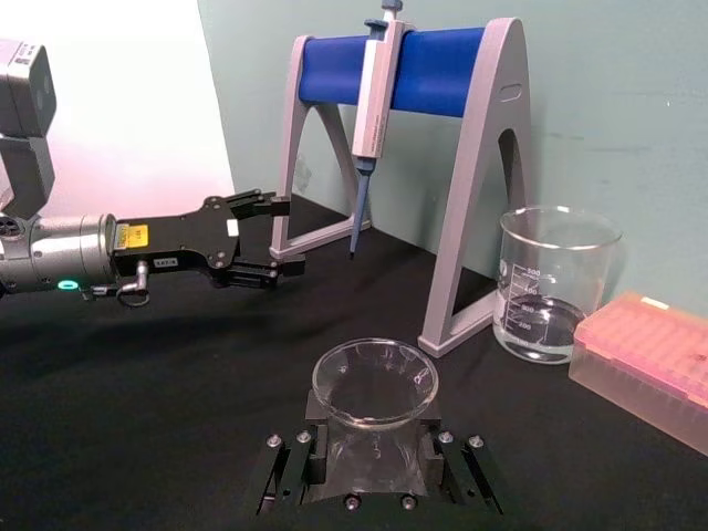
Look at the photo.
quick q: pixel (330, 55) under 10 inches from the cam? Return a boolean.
false

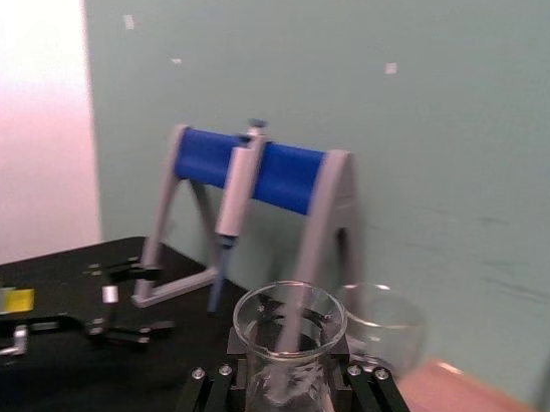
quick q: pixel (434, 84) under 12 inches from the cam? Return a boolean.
false

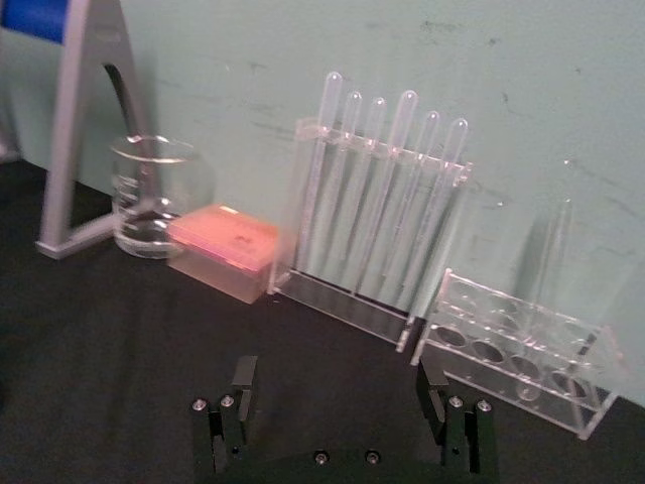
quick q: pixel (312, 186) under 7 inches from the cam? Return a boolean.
false

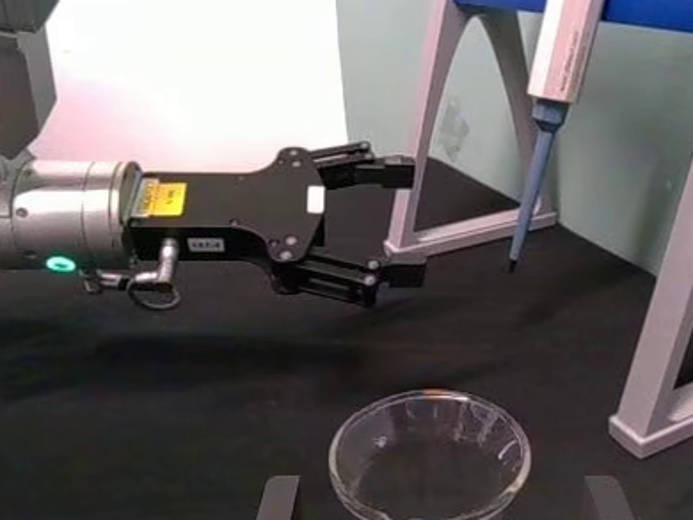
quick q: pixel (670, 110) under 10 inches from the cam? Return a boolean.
false

